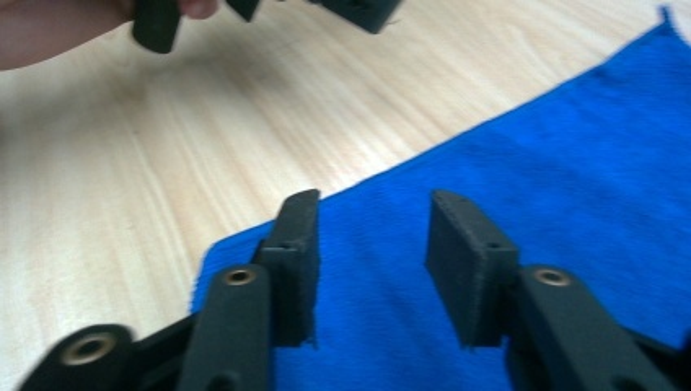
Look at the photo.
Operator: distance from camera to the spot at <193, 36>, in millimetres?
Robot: 255 mm
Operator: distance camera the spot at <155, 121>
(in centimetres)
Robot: 21 cm
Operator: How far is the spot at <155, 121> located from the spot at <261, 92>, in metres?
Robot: 0.07 m
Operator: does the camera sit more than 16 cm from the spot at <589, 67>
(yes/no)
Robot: Yes
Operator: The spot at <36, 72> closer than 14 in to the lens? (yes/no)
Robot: Yes
